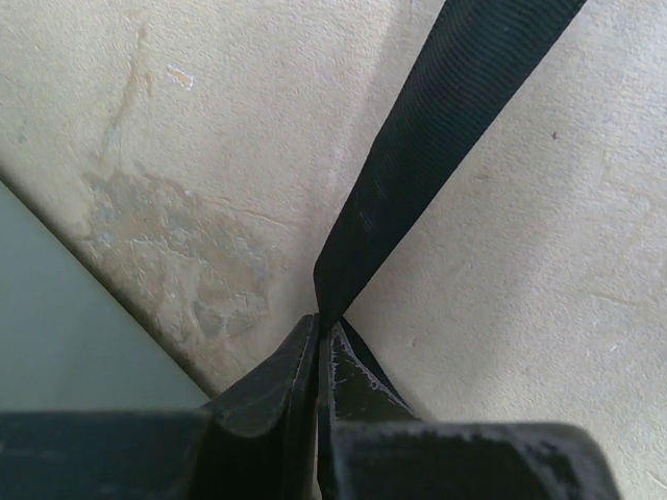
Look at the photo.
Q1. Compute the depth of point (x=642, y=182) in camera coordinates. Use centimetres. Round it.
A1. ~11 centimetres

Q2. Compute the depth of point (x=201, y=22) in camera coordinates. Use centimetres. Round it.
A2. ~13 centimetres

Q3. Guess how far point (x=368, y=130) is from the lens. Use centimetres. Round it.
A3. ~13 centimetres

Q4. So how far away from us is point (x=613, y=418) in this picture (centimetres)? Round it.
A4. ~13 centimetres

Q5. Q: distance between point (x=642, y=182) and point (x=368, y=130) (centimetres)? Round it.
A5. ~7 centimetres

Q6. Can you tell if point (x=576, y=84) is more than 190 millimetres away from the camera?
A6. no

